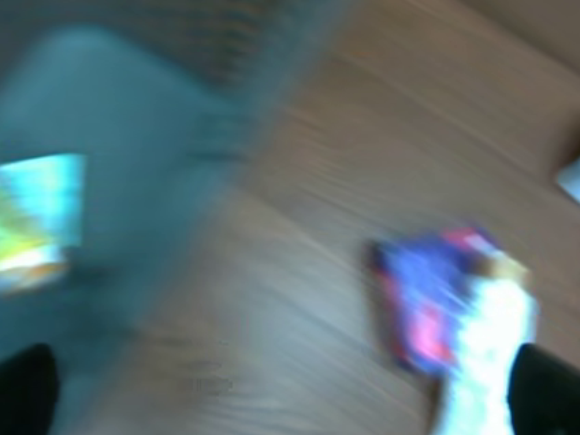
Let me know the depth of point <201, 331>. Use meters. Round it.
Looks like 0.44 meters.

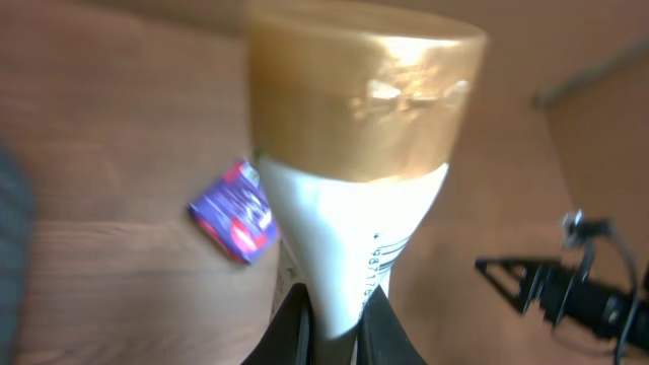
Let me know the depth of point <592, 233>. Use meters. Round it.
Looks like 0.40 meters.

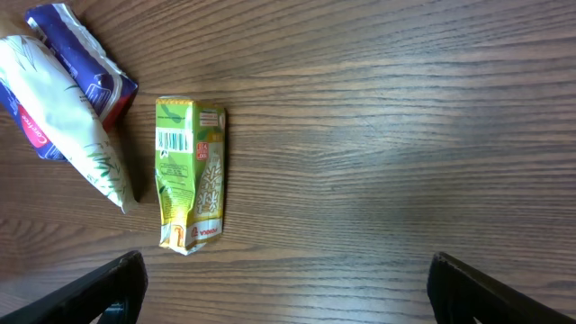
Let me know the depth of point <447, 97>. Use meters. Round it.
Looks like 0.22 meters.

